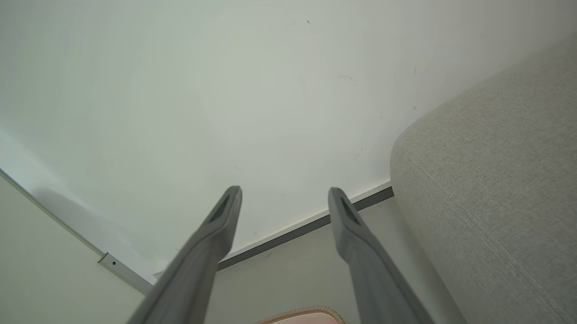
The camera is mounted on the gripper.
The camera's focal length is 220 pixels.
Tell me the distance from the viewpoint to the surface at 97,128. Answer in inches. About 27.3 in.
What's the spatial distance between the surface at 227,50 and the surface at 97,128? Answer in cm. ~51.0 cm
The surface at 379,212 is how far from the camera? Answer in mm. 730 mm.
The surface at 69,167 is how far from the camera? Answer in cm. Around 77.0 cm.
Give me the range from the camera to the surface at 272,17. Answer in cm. Around 52.0 cm.
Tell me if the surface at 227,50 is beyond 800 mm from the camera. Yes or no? No
